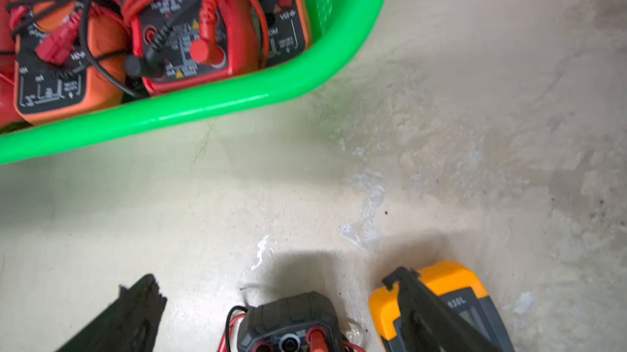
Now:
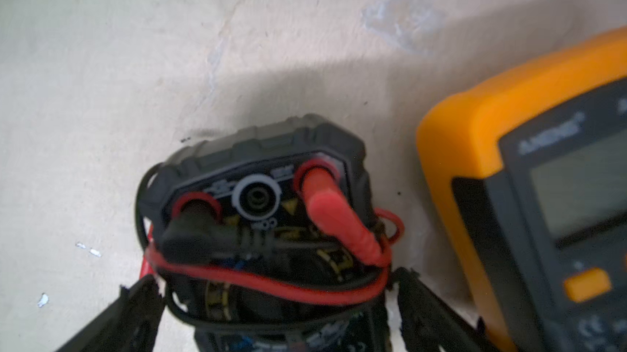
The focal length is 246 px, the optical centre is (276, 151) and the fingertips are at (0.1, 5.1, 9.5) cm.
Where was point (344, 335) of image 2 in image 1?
out of view
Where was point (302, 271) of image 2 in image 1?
out of view
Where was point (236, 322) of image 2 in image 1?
out of view
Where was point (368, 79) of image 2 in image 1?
[344, 262]
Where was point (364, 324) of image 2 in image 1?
out of view
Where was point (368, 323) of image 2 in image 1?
out of view
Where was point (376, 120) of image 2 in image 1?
[350, 285]
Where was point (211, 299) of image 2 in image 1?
out of view
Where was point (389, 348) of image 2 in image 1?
out of view
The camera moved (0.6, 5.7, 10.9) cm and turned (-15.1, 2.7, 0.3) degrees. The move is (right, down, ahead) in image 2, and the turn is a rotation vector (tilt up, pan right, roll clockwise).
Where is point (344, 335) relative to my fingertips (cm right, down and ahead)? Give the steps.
Same point in image 1: out of view, so can't triangulate
Depth ≈ 8.3 cm
Right of the camera ≈ 2.3 cm
Down from the camera ≈ 5.8 cm
From the fingertips = (right, down, depth) − fingertips = (2.3, 5.8, 8.3) − (0.1, 5.1, 9.5) = (2.2, 0.7, -1.2) cm
If I closed now, would that point be between the fingertips? maybe
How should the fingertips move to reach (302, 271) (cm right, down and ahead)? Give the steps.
Same point in image 1: out of view, so can't triangulate
Depth ≈ 7.6 cm
Right of the camera ≈ 0.8 cm
Down from the camera ≈ 3.4 cm
From the fingertips = (right, down, depth) − fingertips = (0.8, 3.4, 7.6) − (0.1, 5.1, 9.5) = (0.7, -1.7, -1.9) cm
If I closed now, would that point be between the fingertips? no
